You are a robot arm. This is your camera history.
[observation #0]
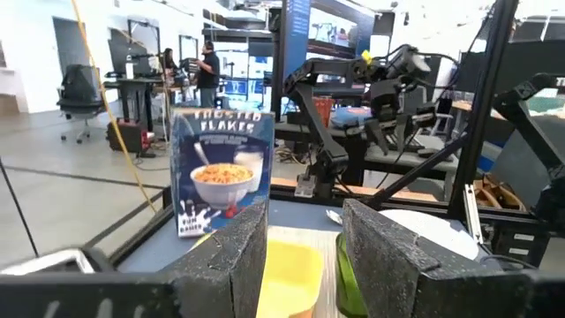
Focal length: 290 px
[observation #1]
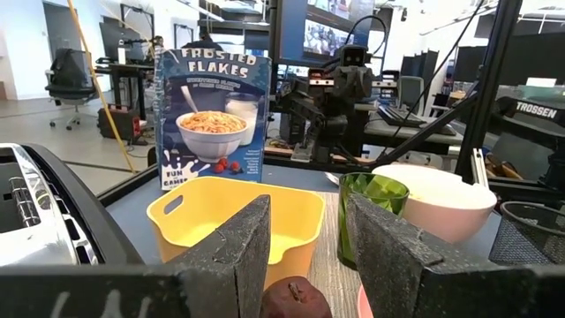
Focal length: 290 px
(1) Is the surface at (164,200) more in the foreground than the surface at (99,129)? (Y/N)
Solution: Y
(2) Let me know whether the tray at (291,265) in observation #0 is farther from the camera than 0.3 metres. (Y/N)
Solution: Y
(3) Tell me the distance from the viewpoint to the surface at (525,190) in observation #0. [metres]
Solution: 1.037
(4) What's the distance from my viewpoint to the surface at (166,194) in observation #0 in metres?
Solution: 0.781
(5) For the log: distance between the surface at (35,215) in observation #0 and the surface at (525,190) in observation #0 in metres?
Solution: 3.058
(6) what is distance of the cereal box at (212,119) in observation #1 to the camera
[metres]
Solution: 0.542
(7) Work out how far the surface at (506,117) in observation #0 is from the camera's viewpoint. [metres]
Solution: 0.772
